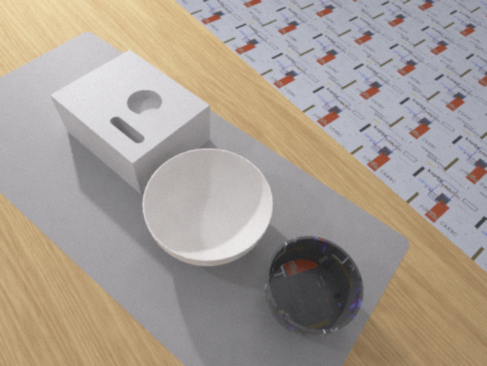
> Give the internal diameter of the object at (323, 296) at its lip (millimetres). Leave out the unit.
94
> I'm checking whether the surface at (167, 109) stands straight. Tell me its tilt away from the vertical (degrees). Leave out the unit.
90
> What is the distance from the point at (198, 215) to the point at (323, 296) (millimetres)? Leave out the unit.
178
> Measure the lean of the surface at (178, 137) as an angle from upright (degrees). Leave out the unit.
0
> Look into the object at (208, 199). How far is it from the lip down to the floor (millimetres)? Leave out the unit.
56
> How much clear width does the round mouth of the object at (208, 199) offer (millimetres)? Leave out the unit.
142
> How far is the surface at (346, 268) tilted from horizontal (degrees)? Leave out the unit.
84
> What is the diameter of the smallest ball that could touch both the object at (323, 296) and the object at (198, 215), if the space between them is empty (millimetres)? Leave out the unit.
21
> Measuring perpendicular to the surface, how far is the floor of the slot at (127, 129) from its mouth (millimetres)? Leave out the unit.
22
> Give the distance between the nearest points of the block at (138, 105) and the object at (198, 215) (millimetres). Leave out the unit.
20
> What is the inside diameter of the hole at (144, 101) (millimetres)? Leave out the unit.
44
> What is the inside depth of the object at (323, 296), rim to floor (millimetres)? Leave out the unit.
46
